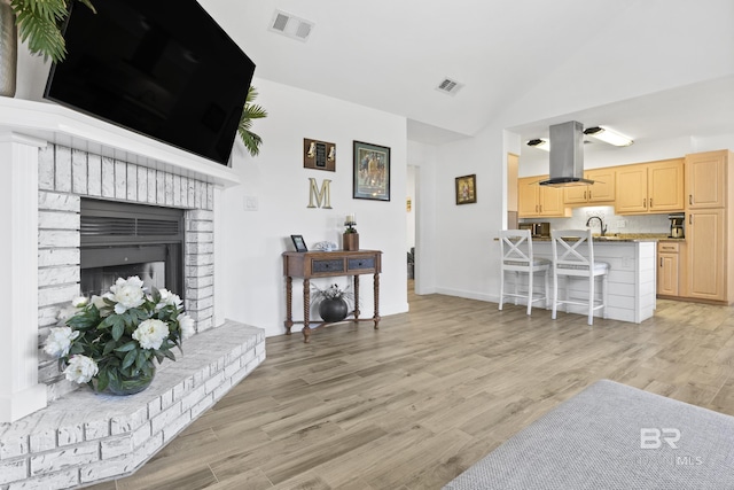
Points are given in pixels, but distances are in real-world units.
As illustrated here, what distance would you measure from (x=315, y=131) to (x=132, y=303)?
2.62m

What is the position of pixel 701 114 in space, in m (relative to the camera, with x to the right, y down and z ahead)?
(4.04, -1.58, 4.57)

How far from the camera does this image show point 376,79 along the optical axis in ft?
12.8

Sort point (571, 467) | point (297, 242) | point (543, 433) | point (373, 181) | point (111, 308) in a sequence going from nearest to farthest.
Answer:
point (571, 467) → point (543, 433) → point (111, 308) → point (297, 242) → point (373, 181)

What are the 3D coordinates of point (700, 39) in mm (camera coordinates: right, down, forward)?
(3169, -1952, 3592)

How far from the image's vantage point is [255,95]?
3141 millimetres

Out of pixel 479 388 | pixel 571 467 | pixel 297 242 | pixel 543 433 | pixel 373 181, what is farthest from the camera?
pixel 373 181

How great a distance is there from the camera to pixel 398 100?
425cm

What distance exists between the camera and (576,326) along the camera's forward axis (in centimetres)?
383

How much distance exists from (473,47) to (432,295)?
3387mm

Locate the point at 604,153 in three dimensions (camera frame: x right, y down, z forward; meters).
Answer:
(4.04, -1.56, 6.42)

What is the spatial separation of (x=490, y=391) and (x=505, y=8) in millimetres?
3414

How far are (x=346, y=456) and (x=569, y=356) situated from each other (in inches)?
82.0

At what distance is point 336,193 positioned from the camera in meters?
3.95

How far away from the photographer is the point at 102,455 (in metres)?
1.41

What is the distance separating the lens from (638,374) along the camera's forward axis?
2.49 metres

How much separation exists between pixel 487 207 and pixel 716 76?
2.59 meters

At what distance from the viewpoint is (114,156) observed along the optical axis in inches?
73.7

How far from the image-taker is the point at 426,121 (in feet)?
15.5

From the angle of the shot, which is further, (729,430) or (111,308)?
(111,308)

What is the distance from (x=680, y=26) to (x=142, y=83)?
472cm

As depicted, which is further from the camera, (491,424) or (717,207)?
(717,207)
